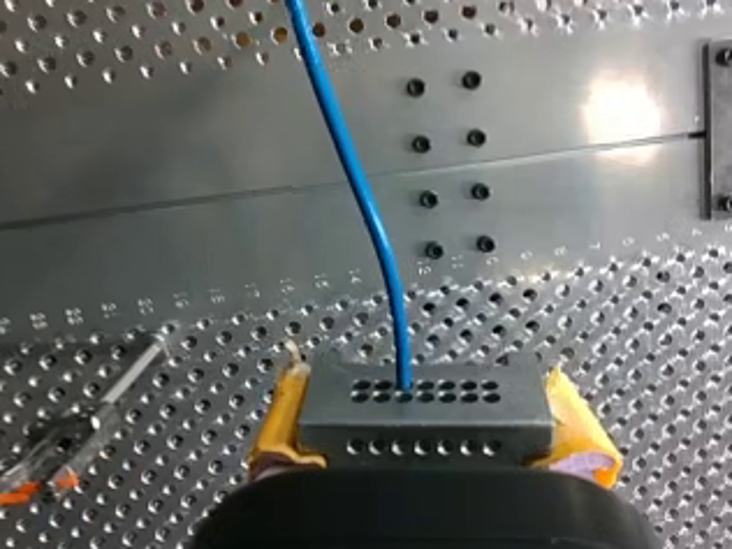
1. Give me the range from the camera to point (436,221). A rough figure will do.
395 mm
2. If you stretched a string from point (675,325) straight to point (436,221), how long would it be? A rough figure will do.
159 mm
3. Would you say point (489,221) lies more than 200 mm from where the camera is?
yep
